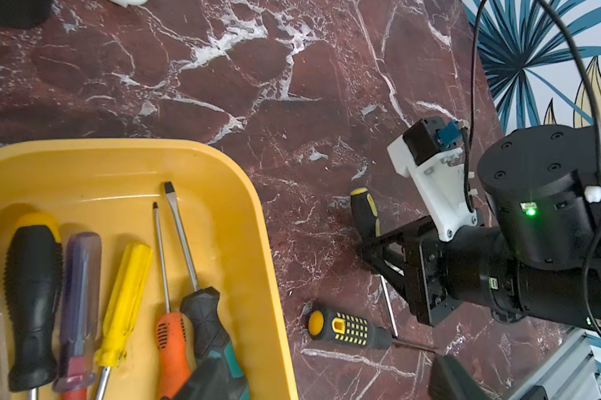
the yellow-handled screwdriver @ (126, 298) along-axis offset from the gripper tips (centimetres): 10
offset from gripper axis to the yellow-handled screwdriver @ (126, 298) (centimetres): left by 13 and down by 8
